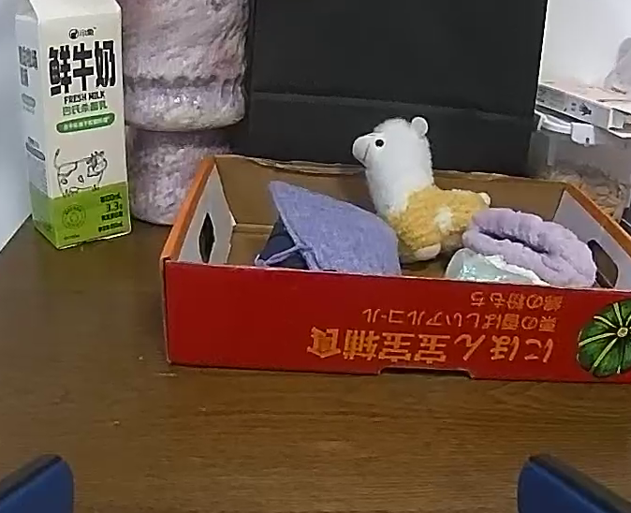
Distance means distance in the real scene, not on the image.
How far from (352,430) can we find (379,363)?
0.184 ft

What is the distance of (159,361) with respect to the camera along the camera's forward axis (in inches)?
16.89

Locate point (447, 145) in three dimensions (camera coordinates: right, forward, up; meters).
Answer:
(0.117, 0.612, 0.099)

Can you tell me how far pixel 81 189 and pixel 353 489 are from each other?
0.36 meters

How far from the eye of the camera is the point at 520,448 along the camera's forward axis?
372mm

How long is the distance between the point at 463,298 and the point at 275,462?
0.476 ft

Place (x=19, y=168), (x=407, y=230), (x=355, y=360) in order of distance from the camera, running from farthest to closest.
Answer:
(x=19, y=168) → (x=407, y=230) → (x=355, y=360)

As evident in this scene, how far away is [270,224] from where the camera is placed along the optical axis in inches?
24.55

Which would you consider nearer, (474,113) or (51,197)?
(51,197)

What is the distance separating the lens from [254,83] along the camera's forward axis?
1.932 feet

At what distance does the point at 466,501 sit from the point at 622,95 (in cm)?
47.5

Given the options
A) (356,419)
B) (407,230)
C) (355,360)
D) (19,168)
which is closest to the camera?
(356,419)

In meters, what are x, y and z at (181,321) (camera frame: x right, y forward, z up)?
(-0.080, 0.408, -0.038)

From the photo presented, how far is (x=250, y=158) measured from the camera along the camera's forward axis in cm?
60.3

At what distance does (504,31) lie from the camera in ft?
1.87

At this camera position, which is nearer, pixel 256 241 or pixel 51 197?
pixel 51 197

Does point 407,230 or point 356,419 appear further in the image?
point 407,230

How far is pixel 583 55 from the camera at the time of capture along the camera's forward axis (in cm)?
69.9

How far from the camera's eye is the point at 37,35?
19.52 inches

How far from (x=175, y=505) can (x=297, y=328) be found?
13.4cm

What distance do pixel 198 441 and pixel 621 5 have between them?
0.63 metres

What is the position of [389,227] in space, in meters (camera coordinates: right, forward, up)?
(0.057, 0.535, 0.022)

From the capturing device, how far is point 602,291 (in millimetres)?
404
